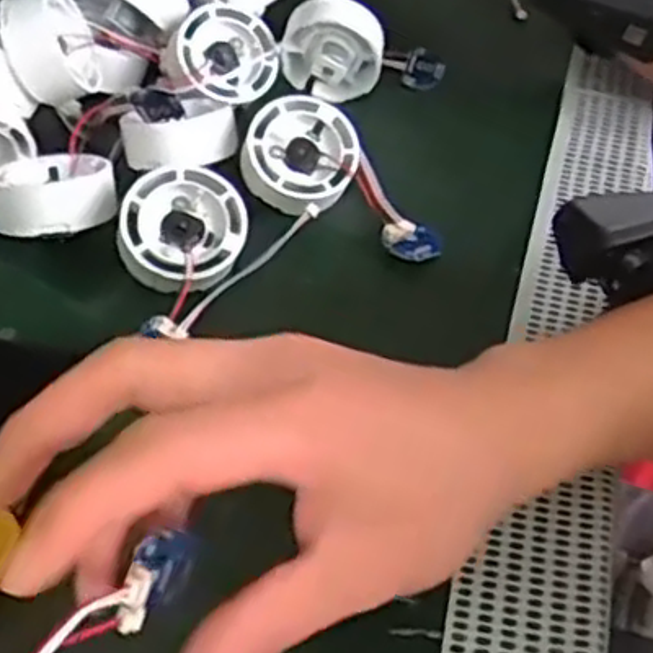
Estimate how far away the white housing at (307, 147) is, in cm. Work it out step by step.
Opposite edges: (239, 153), (361, 153)
Actual size ≈ 6.0 cm
Apparent size = 361 - 239 = 122 px
Focal length ≈ 950 px
Distance = focal length · actual size / apparent size = 950 · 6.0 / 122 = 46.7 cm
